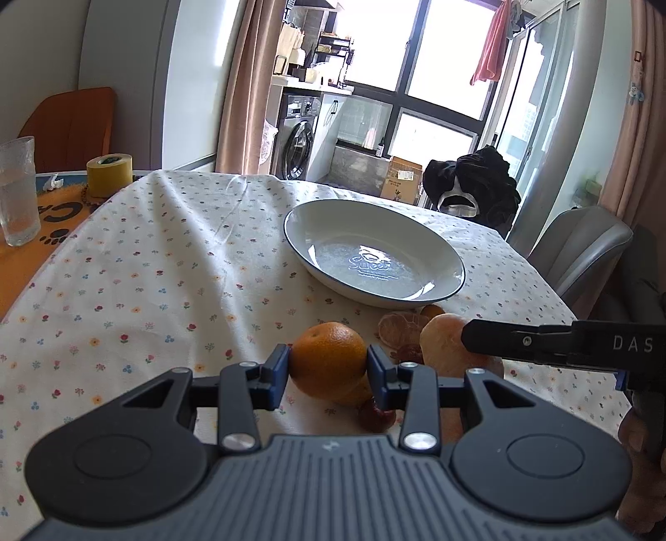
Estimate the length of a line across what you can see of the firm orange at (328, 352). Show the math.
Actual size ≈ 3.5 cm
Opposite edges: (322, 398), (333, 321)
Size in the image = sqrt((333 - 322)^2 + (398 - 321)^2) = 78 px
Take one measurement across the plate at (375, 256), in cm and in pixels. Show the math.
Actual size ≈ 19.7 cm
Opposite edges: (285, 220), (459, 289)
Size in the image = sqrt((459 - 285)^2 + (289 - 220)^2) = 187 px
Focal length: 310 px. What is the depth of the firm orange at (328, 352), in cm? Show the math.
Distance from the camera = focal length * actual size / size in the image = 310 * 3.5 / 78 = 13.9 cm
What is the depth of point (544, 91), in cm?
110.3
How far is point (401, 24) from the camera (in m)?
2.034
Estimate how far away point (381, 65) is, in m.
2.320
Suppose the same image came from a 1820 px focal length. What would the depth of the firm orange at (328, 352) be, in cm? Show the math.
Distance from the camera = focal length * actual size / size in the image = 1820 * 3.5 / 78 = 81.7 cm
